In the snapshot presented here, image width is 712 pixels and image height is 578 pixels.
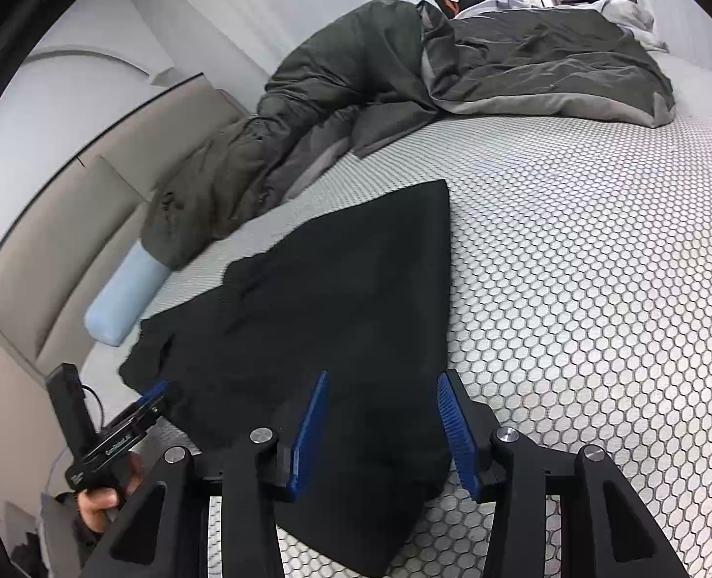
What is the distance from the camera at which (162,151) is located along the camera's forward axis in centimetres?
148.3

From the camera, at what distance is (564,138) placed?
1.003 ft

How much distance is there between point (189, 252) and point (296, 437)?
1.00 meters

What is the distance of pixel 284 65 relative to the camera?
80.5 centimetres

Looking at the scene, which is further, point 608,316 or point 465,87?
point 465,87

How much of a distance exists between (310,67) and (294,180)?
0.38 metres

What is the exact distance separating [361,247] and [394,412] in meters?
0.16

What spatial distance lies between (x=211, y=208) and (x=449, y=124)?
69.0 cm

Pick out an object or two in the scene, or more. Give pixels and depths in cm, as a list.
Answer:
- pants (330, 309): 25.7 cm

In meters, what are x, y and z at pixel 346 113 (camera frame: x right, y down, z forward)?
(-0.034, -0.476, 0.719)

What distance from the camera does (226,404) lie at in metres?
0.25

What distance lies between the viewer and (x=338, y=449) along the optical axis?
0.17 metres

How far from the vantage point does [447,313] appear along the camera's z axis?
208 mm

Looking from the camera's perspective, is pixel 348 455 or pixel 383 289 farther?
pixel 383 289

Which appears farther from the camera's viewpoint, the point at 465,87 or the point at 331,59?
the point at 331,59

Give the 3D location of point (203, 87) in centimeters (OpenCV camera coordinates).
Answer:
(-124.4, -159.8, 176.7)

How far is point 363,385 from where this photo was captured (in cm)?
19.2

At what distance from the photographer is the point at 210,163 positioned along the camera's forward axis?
0.83 m
